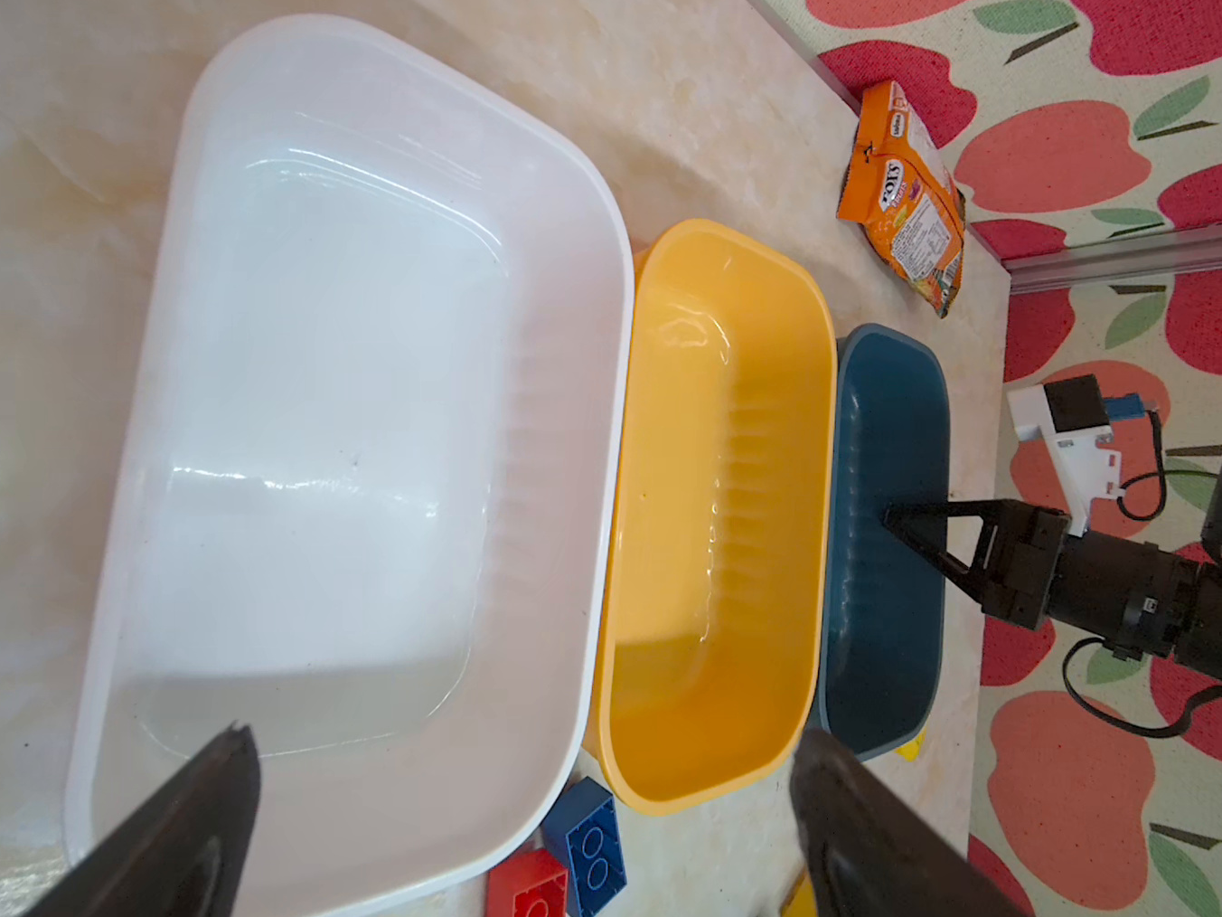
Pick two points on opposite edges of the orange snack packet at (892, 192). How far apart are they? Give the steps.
Actual size ≈ 17.1 cm
Edges: (857, 125), (950, 302)
Apparent size = sqrt((950 - 857)^2 + (302 - 125)^2) = 200 px
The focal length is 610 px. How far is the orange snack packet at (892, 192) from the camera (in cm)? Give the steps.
Depth = focal length * actual size / apparent size = 610 * 17.1 / 200 = 52.2 cm
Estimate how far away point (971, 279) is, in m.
0.637
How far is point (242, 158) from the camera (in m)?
0.217
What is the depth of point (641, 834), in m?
0.347
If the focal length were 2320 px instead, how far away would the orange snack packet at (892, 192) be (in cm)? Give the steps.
Depth = focal length * actual size / apparent size = 2320 * 17.1 / 200 = 198.4 cm
